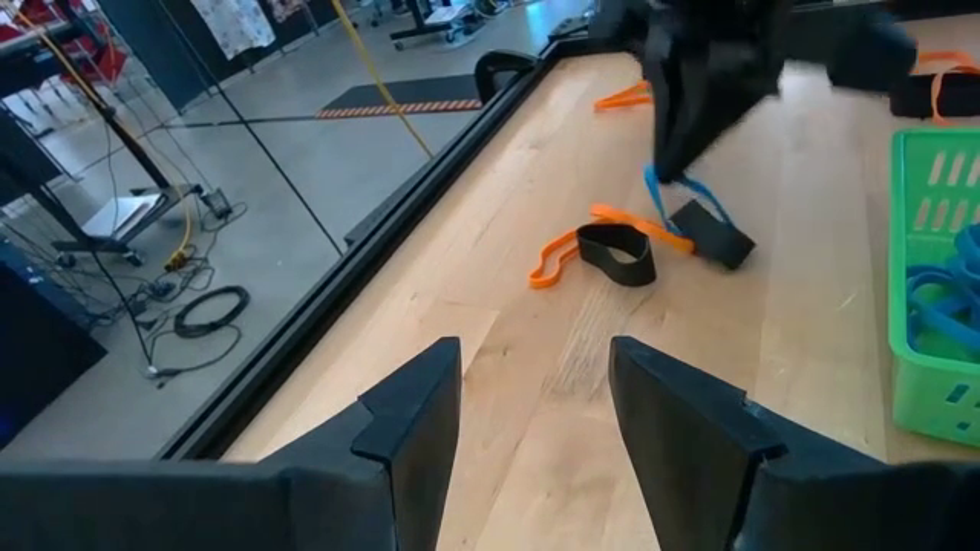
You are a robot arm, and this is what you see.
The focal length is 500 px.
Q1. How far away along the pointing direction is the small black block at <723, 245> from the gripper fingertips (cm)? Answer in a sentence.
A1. The approach depth from the fingertips to the small black block at <723, 245> is about 16 cm.

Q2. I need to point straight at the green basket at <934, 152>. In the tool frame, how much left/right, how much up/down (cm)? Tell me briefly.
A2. Move 20 cm right and 3 cm up.

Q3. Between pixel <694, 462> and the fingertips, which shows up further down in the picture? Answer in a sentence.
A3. In the picture, pixel <694, 462> appears further down.

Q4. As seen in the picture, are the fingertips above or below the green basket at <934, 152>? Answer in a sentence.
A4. The fingertips appear below the green basket at <934, 152> in the picture.

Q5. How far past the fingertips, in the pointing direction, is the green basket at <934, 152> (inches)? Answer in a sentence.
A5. For the fingertips to be even with the green basket at <934, 152>, the arm must advance 6 in.

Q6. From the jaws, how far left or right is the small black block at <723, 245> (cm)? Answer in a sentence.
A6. The left-right offset of the small black block at <723, 245> with respect to the end effector is 11 cm right.

